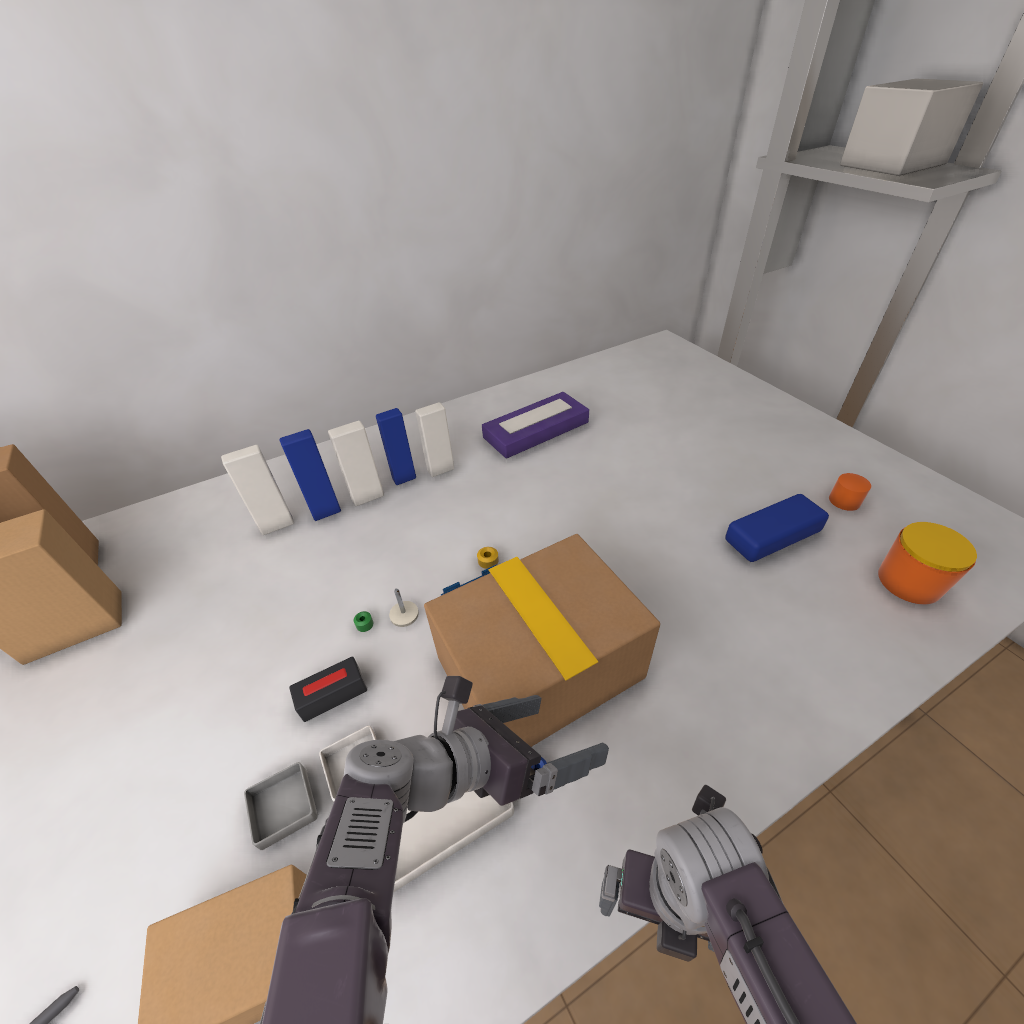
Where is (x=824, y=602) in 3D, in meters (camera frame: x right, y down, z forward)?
(0.642, 0.186, 1.061)

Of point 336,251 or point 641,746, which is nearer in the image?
point 641,746

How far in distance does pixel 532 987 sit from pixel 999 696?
1.824 metres

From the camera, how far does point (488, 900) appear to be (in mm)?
728

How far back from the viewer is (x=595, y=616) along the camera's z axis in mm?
849

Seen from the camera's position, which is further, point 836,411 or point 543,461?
point 836,411

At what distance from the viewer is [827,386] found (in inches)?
80.07

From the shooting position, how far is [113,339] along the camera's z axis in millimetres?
1398

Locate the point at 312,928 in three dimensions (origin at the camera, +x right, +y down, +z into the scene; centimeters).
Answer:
(-12.0, 25.1, 31.1)

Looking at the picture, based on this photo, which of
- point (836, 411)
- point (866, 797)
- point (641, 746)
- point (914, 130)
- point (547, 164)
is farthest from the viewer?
point (836, 411)

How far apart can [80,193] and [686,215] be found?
1.980 metres

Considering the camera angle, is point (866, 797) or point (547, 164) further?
point (547, 164)

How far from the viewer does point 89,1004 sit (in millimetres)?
669

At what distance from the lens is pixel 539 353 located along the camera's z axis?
2.134m

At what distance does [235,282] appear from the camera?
4.785 feet

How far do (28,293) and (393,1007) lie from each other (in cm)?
166.6

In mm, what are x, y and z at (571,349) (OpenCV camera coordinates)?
(254, -694, 2205)

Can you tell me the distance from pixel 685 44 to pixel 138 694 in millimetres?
2372

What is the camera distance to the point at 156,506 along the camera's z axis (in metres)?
1.373

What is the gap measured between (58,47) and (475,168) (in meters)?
0.982

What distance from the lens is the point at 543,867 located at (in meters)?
0.754

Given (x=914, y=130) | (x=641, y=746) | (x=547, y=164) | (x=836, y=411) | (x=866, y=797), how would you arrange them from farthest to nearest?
(x=836, y=411) → (x=547, y=164) → (x=866, y=797) → (x=914, y=130) → (x=641, y=746)

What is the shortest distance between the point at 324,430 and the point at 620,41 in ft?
5.097
